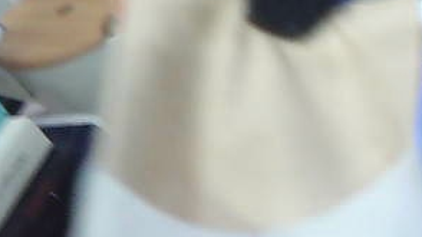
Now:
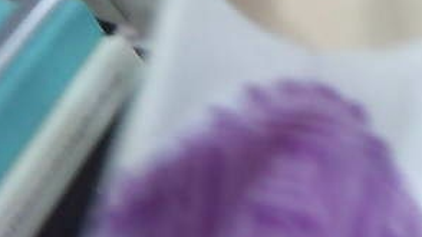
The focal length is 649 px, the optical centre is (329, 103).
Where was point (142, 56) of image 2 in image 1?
[50, 134]
